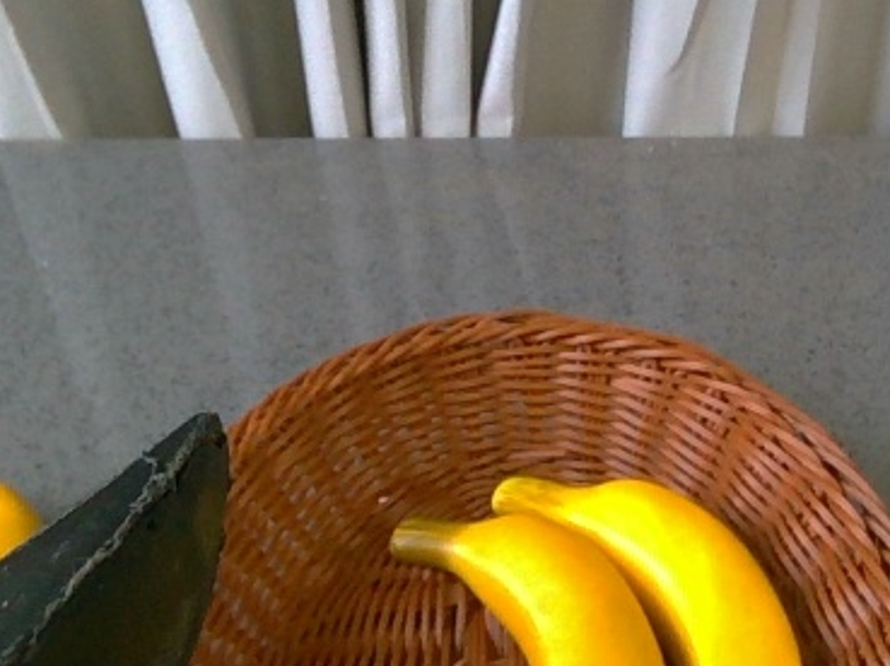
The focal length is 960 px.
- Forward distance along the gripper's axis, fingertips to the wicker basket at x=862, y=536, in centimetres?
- Roughly 13.6 centimetres ahead of the tips.
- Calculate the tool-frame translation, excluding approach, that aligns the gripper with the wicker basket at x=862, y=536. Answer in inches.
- Move 3.6 inches right and 6.5 inches down.
